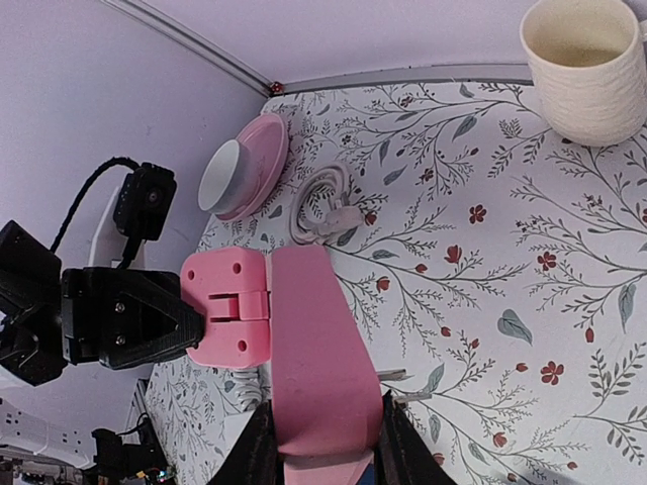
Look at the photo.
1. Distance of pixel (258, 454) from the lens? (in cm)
approx. 6.6cm
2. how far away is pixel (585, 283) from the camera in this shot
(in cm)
approx. 19.2cm
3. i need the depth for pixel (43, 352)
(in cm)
approx. 22.3cm
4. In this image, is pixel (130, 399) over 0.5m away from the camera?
yes
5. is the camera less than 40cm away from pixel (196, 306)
yes
